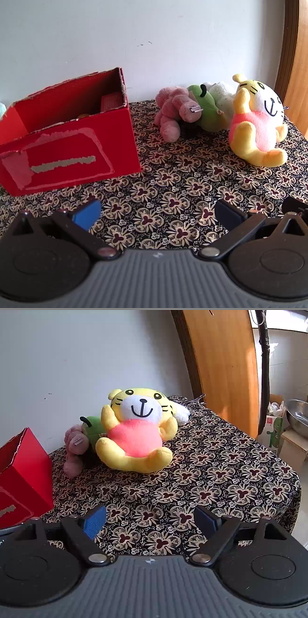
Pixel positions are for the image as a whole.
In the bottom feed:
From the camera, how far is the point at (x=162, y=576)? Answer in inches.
1.9
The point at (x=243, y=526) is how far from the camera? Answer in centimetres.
8.0
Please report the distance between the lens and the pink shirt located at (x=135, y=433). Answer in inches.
11.3
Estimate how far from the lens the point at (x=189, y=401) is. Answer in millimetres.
479
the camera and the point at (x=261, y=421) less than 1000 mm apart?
Yes.
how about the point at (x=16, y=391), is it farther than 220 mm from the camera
Yes.
